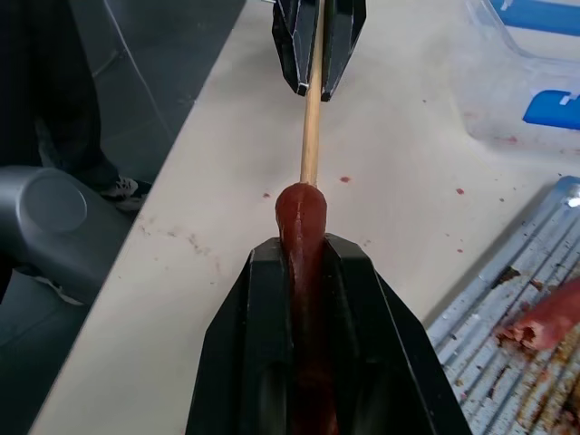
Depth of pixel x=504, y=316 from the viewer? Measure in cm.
16.9
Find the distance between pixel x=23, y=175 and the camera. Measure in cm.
32.1
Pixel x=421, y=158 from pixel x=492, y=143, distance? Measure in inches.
2.5
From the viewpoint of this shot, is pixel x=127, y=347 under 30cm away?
Yes.
